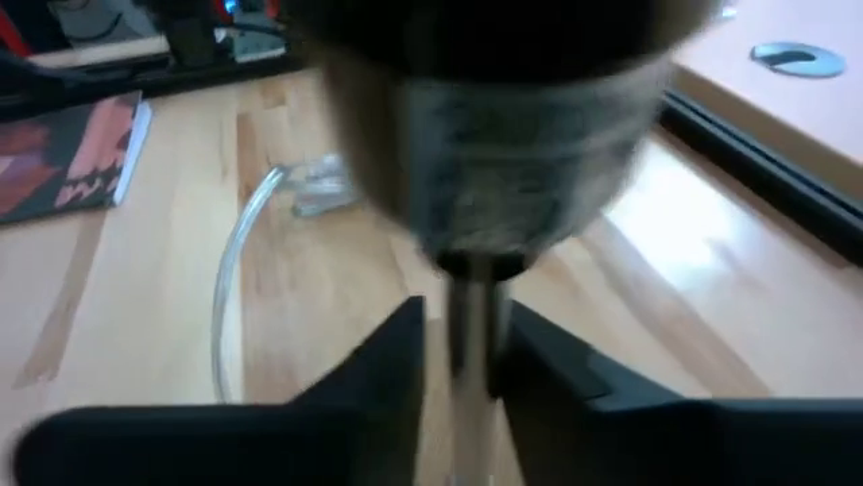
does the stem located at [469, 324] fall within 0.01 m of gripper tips no
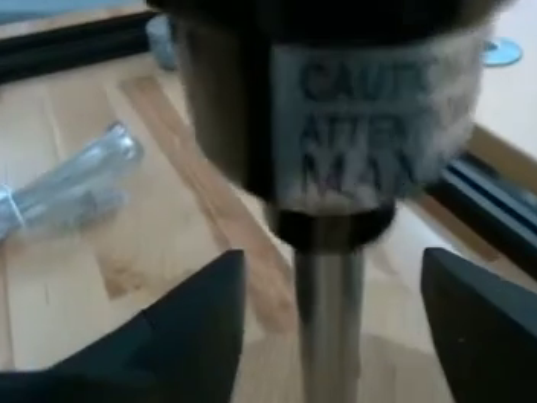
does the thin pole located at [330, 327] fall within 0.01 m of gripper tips no
